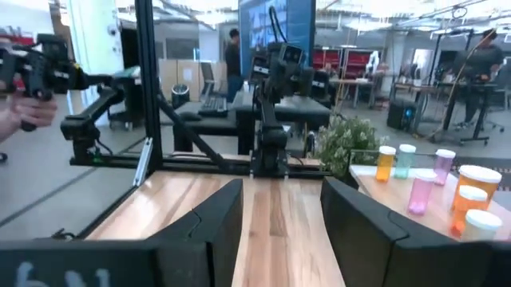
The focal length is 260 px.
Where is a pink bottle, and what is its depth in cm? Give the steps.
Location: (425, 174)
Opposite edges: (413, 213), (427, 169)
Size in the image = sqrt((427 - 413)**2 + (213 - 169)**2) = 46 px
Real size ~ 6.5 cm
Depth = focal length * real size / size in the image = 260 * 6.5 / 46 = 36.7 cm
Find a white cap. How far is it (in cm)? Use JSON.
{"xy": [480, 174], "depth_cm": 35.1}
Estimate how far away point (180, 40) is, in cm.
458.8
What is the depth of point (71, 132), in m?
0.781
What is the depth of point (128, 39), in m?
3.856
